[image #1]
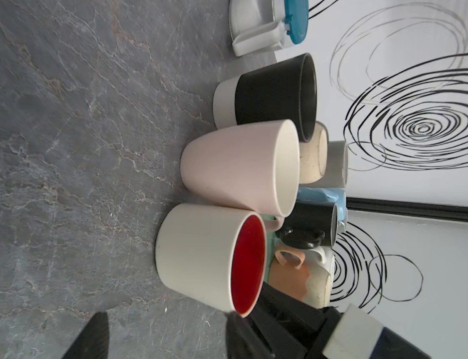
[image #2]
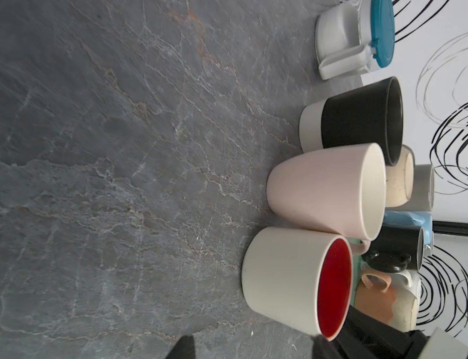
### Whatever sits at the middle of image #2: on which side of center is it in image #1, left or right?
Left

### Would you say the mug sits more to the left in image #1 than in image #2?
Yes

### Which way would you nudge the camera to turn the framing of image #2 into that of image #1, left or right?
Right

